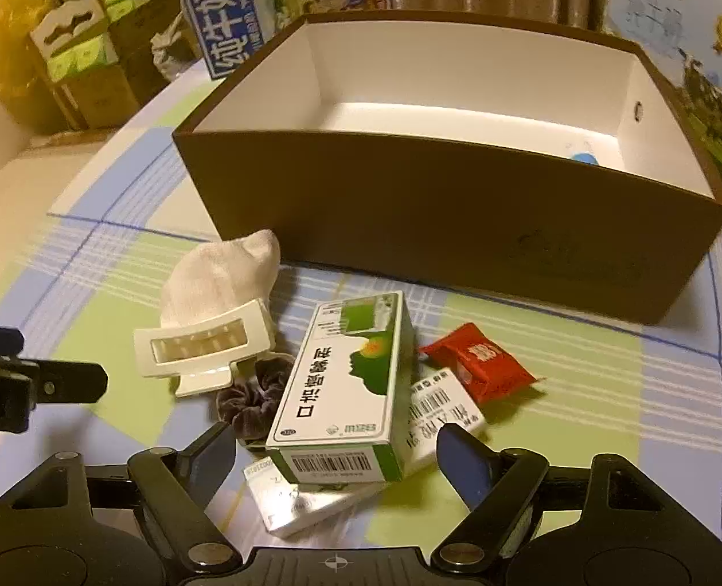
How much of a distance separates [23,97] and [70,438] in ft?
5.20

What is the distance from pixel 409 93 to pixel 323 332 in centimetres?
31.8

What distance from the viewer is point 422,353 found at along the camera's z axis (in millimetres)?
256

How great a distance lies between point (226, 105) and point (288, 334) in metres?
0.18

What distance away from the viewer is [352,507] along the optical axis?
0.693 ft

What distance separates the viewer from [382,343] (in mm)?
217

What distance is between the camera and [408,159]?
217 mm

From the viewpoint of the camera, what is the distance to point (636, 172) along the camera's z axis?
328 millimetres

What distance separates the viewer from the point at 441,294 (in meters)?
0.30

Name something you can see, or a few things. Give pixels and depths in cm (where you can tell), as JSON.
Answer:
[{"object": "yellow bag", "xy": [4, 46]}, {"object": "white sock", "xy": [222, 275], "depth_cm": 26.7}, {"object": "flat white box", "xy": [313, 501], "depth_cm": 19.2}, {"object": "red packet", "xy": [480, 361], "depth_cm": 23.2}, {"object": "brown box", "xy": [457, 206], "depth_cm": 23.4}, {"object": "dark scrunchie", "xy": [253, 394], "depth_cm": 23.6}]

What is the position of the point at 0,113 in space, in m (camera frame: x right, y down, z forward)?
(-1.385, -0.753, 1.122)

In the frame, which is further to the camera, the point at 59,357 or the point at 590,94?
the point at 590,94

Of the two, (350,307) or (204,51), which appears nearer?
(350,307)

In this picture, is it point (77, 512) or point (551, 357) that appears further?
point (551, 357)

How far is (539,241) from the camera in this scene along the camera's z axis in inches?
9.27

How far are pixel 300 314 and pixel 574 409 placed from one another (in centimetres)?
19.3

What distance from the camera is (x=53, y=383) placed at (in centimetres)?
13.8

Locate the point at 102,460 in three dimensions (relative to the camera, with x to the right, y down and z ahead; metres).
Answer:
(-0.176, 0.112, 0.238)
